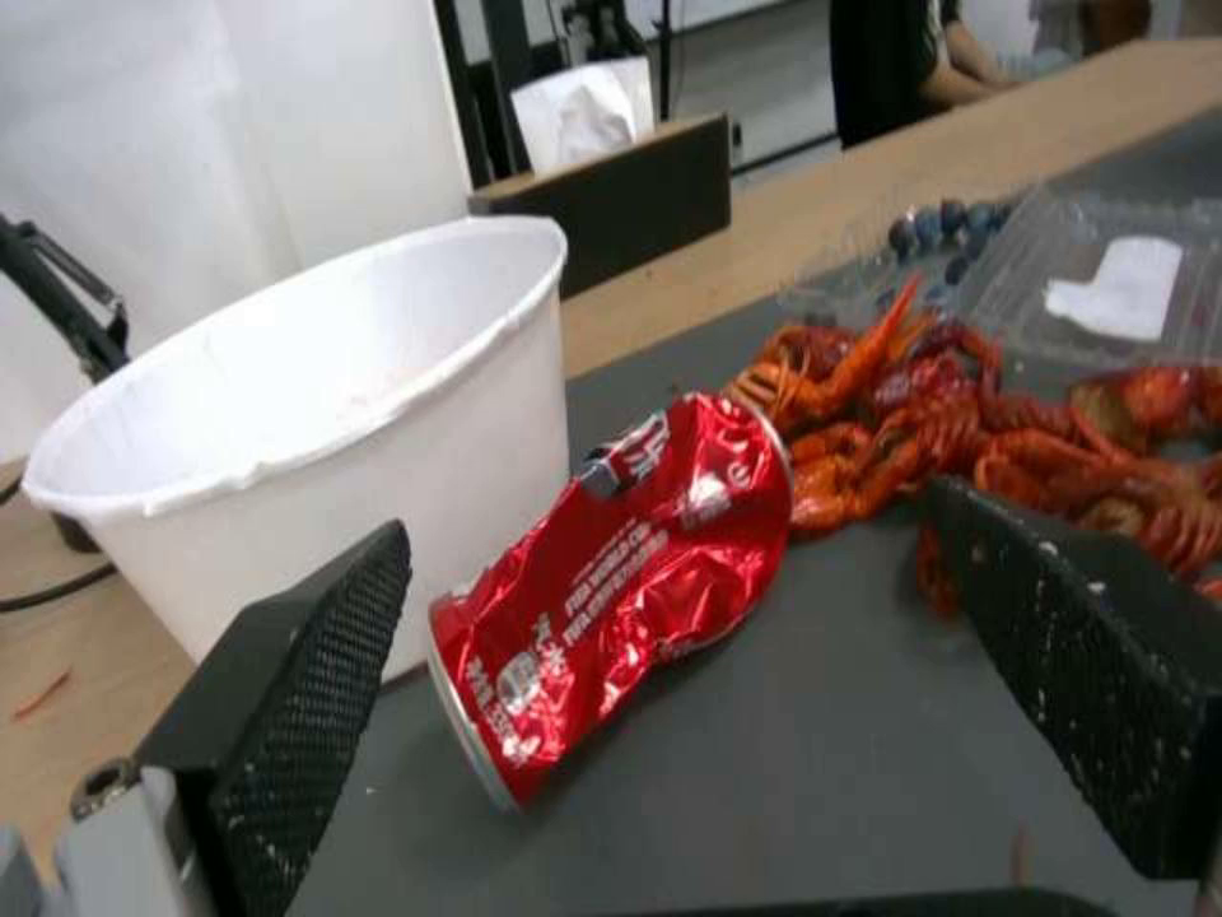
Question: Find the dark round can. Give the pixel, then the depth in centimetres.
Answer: Not found.

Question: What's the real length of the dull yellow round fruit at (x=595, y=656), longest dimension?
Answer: Can't see any dull yellow round fruit.

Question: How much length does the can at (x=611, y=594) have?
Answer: Approx. 12.8 centimeters.

